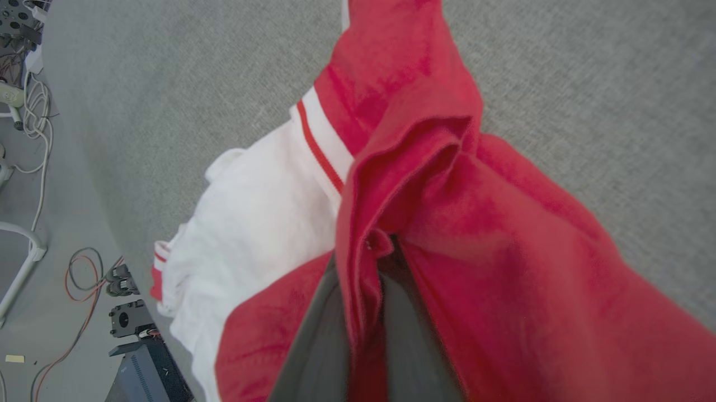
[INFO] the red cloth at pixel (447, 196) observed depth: 8.2 centimeters
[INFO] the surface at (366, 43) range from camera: 8.6 centimeters
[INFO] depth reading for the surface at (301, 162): 10.3 centimeters
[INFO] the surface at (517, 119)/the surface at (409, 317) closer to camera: The surface at (409, 317)
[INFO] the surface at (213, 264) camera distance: 11.5 centimeters
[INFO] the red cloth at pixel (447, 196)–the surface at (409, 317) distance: 3.7 centimeters
